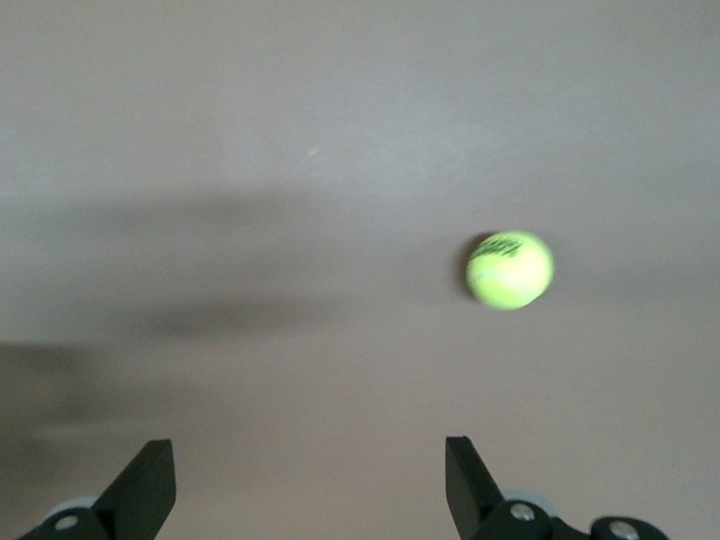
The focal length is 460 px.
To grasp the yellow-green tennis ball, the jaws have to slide right.
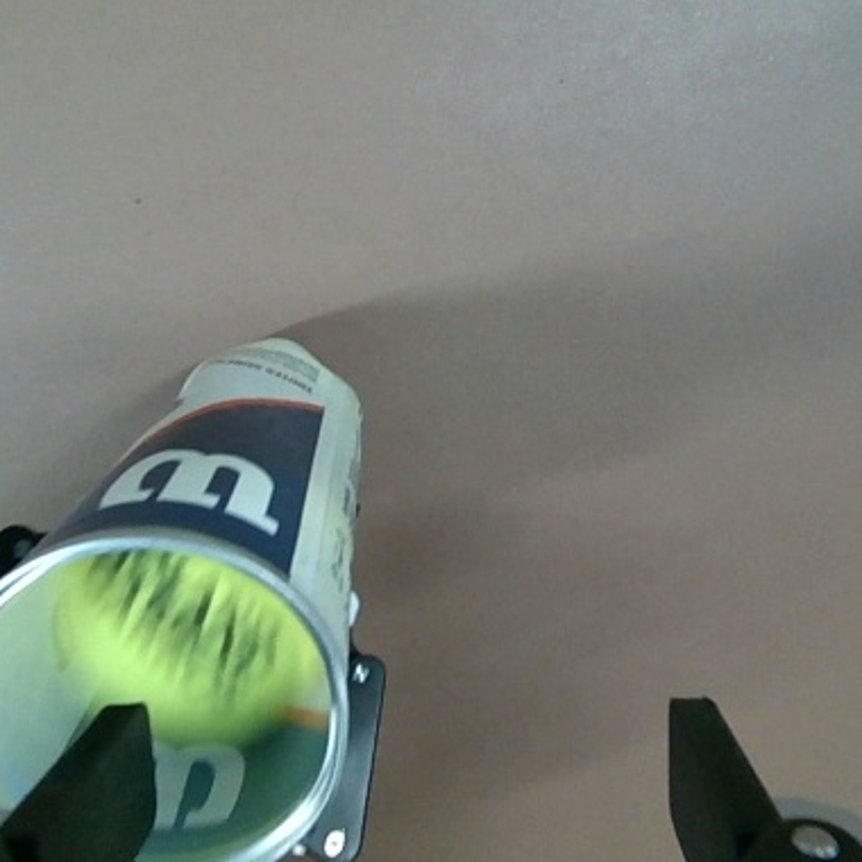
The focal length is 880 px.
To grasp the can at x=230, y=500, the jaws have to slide left.
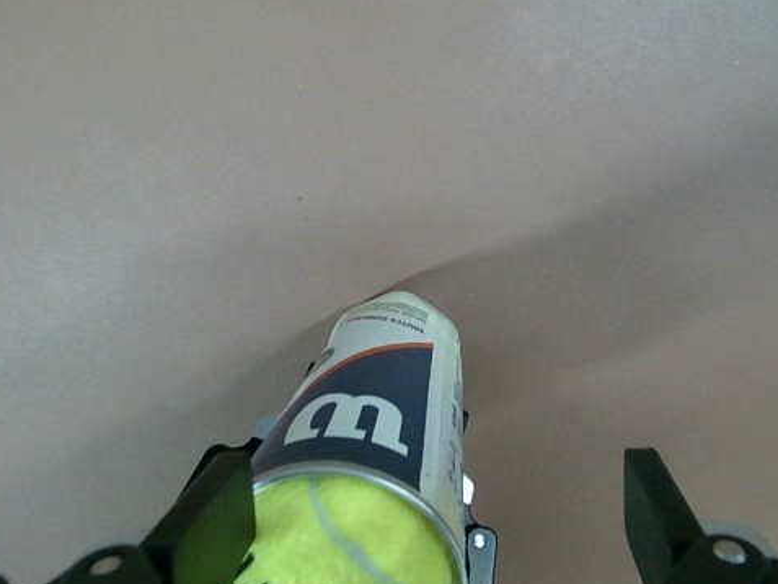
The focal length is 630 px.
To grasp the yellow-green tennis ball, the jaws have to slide left.
